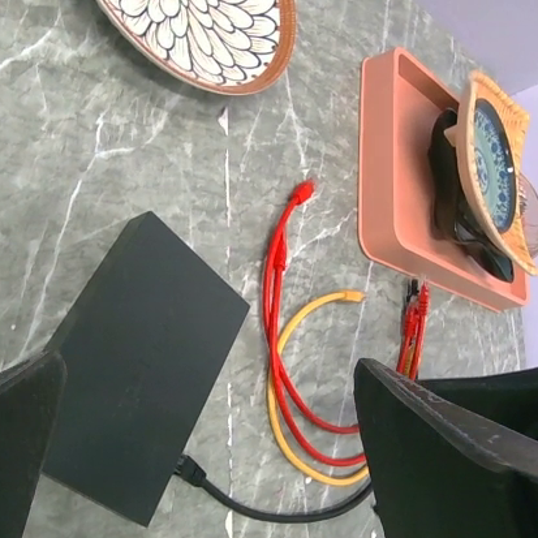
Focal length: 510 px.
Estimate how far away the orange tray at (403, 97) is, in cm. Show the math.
True span ~ 28.9 cm
Edge pixels: (365, 61), (457, 294)
Span in the image = sqrt((457 - 365)**2 + (294 - 61)**2) = 251 px
Depth = focal length * true span / span in the image = 510 * 28.9 / 251 = 58.7 cm
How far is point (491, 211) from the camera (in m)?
0.587
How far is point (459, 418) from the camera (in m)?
0.096
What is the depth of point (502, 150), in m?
0.610
